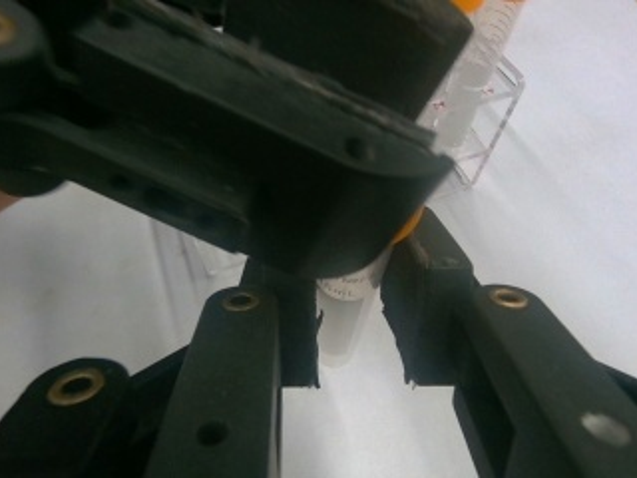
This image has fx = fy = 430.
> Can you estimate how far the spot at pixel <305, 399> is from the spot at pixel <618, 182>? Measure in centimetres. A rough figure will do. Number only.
21
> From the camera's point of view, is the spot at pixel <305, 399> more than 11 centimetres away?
yes
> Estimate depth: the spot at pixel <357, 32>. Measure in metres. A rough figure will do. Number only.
0.07
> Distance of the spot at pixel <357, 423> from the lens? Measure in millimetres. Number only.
179
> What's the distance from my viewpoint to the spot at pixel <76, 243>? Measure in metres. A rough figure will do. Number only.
0.22
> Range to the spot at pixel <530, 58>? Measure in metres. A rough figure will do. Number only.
0.31
